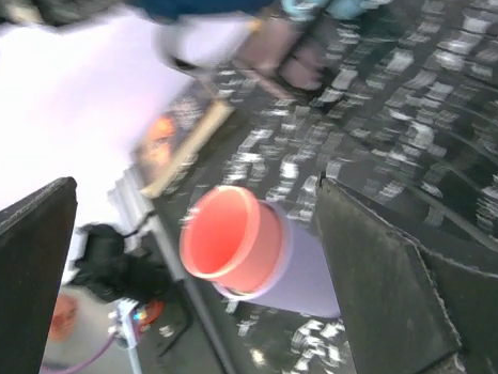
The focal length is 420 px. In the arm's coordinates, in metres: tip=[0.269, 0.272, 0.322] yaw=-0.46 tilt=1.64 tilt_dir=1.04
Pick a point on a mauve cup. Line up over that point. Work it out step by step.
Mauve cup: at (296, 284)
Spot straight below the gripper: (491, 372)
Offset right in the picture: about -0.089 m
Offset up in the picture: about 0.064 m
Picture right, in the arm's axes = (cos(yaw), sin(yaw)) = (cos(-0.46), sin(-0.46)) = (0.896, -0.444)
Picture up, in the arm's axes = (-sin(yaw), cos(yaw)) = (0.444, 0.896)
Move = offset right * picture right + offset up * picture up = -0.089 * (0.896, -0.444) + 0.064 * (0.444, 0.896) = (-0.051, 0.097) m
Target = tip + move = (0.269, 0.272) + (-0.051, 0.097) = (0.218, 0.369) m
Distance to move = sqrt((-0.051)^2 + 0.097^2) = 0.110 m
Lined up to begin with (within 0.02 m)? 0.110 >= 0.02, so no
